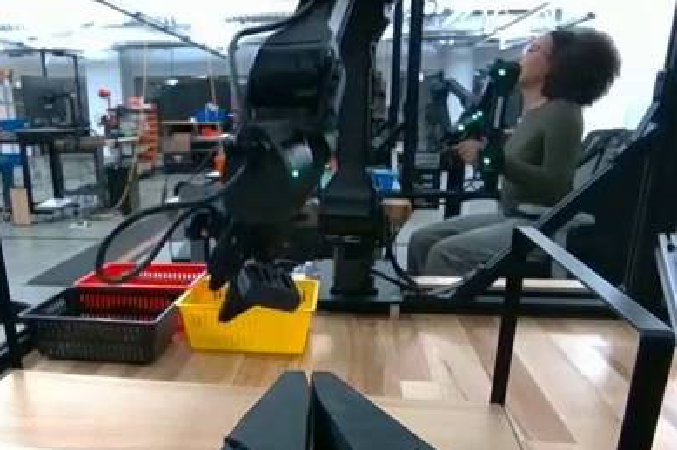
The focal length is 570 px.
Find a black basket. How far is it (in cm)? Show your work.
Pixel: (80, 330)
Endpoints: (21, 319), (174, 328)
Size in the image = sqrt((174 - 21)^2 + (328 - 319)^2) = 153 px
Physical size ≈ 16.4 cm
Distance = focal length * physical size / size in the image = 570 * 16.4 / 153 = 61.1 cm
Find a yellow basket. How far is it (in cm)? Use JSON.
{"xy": [267, 330], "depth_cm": 61.6}
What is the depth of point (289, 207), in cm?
47.1
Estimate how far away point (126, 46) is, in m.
4.035
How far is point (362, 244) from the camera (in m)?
0.736
